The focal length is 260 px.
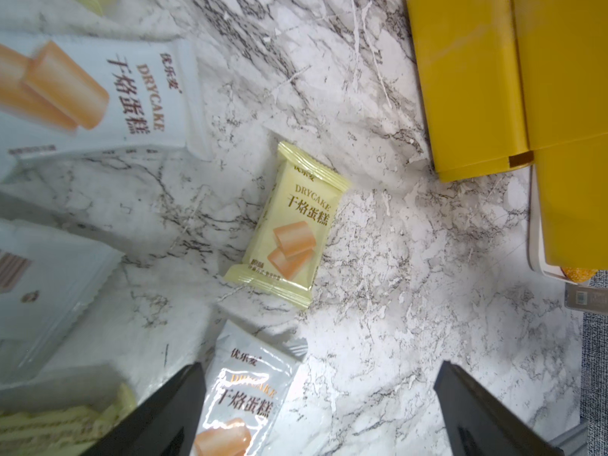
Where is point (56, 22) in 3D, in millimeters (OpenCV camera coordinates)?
(-102, -80, 113)

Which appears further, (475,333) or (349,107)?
(475,333)

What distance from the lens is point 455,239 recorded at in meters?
0.258

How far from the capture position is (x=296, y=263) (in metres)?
0.147

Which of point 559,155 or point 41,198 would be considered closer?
point 41,198

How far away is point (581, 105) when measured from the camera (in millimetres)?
145

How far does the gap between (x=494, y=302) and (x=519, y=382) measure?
0.137 meters

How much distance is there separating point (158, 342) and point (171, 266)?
0.034 meters

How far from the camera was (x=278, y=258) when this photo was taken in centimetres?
14.2

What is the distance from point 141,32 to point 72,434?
0.159 meters

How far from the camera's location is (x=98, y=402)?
113 millimetres

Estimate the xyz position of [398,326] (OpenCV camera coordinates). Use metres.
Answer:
(0.081, 0.078, 0.211)

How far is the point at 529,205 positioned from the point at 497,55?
29.1 centimetres

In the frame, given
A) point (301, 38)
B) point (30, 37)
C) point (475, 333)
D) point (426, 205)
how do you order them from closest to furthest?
point (30, 37) → point (301, 38) → point (426, 205) → point (475, 333)

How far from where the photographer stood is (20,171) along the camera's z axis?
105 millimetres

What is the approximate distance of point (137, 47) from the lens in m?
0.114

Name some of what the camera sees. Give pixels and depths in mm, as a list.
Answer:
- small pale yellow packet [290, 225]: 146 mm

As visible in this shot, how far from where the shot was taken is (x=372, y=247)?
0.198 metres
